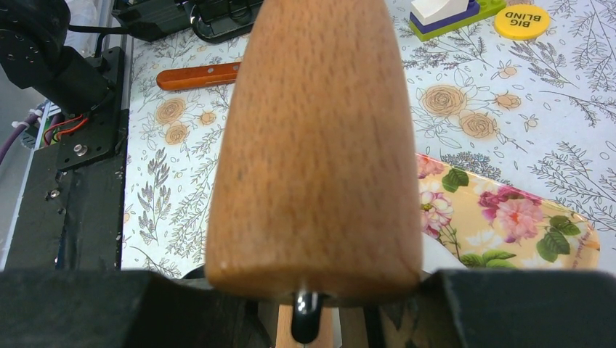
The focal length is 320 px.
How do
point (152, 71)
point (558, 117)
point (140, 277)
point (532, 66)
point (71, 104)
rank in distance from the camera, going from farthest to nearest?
point (152, 71) > point (71, 104) > point (532, 66) > point (558, 117) > point (140, 277)

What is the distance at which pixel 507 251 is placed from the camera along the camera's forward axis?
223 millimetres

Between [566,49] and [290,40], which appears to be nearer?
[290,40]

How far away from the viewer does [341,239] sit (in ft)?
0.161

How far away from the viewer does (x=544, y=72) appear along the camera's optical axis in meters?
0.292

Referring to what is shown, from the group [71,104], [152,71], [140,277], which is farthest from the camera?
[152,71]

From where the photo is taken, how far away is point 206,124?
0.349 meters

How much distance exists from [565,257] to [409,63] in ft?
0.733

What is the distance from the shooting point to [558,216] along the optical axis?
21.9cm

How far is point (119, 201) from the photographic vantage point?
0.321 m

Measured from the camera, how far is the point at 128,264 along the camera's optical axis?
0.932ft

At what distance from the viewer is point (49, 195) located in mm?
339

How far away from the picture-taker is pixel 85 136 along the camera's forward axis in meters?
0.367

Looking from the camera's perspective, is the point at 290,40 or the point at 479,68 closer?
the point at 290,40

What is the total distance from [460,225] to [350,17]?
216mm

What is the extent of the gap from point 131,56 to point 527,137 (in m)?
0.496

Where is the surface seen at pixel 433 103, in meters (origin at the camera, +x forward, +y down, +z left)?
(0.301, -0.072, -0.118)

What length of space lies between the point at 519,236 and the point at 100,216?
37.5 cm

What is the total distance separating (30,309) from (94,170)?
15.01 inches

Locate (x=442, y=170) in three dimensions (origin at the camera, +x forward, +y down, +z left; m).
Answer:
(0.254, -0.006, -0.107)

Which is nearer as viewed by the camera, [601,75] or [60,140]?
[601,75]

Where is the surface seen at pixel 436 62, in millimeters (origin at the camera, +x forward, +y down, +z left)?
(325, -120, -130)

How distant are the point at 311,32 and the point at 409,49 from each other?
1.051ft
